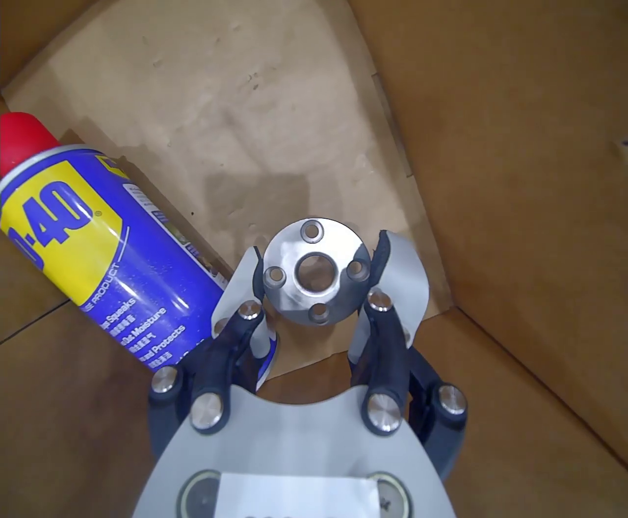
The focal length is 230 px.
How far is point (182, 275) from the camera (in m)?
0.12
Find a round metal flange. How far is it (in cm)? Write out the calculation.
Pixel: (321, 302)
Endpoints: (317, 218), (317, 324)
Span in pixels = 324 - 218 = 106 px
Actual span ~ 5.1 cm
Distance = focal length * actual span / span in pixels = 230 * 5.1 / 106 = 11.1 cm
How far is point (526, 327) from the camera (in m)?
0.11
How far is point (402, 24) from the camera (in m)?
0.09
